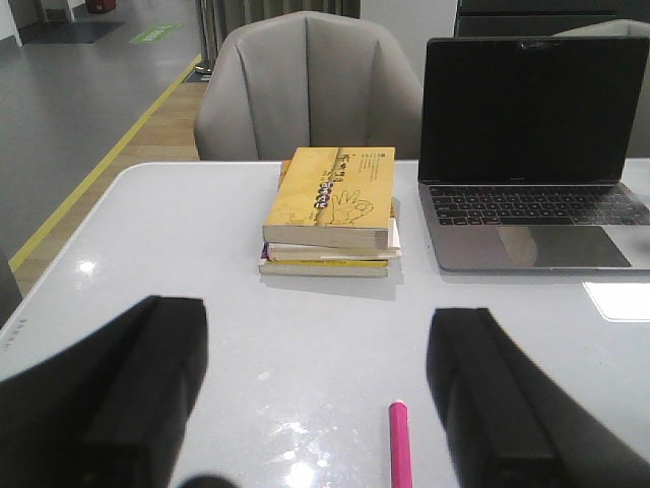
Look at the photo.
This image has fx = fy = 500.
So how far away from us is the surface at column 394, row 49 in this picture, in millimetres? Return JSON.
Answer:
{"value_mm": 1032}
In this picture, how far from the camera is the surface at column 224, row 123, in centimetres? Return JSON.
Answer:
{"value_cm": 99.4}
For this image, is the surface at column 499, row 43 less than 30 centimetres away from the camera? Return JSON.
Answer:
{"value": false}
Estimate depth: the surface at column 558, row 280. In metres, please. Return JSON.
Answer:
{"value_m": 0.577}
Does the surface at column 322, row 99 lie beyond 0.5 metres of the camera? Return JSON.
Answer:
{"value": true}
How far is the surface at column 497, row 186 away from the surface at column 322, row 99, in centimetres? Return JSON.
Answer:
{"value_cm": 47.9}
